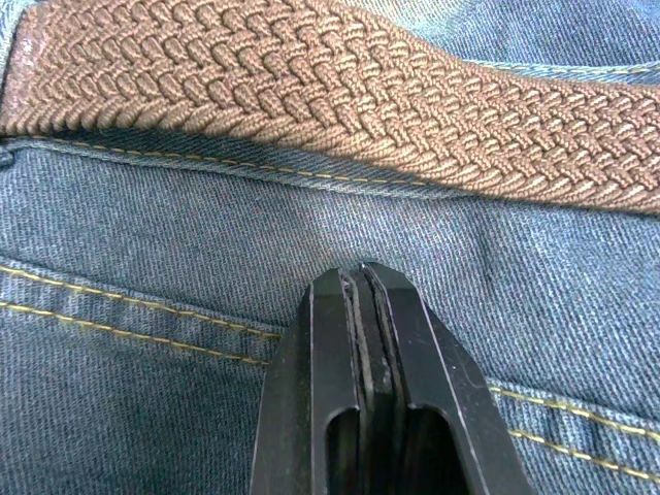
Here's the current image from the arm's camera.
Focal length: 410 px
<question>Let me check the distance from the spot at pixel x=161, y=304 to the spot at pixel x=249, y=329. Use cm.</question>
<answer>2.1 cm</answer>
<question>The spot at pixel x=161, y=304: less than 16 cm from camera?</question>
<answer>yes</answer>
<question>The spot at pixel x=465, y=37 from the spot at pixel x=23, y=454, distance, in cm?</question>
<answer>14.9 cm</answer>
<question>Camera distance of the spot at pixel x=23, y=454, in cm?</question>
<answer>8.4 cm</answer>
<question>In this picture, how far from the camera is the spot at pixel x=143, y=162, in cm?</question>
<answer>9.7 cm</answer>
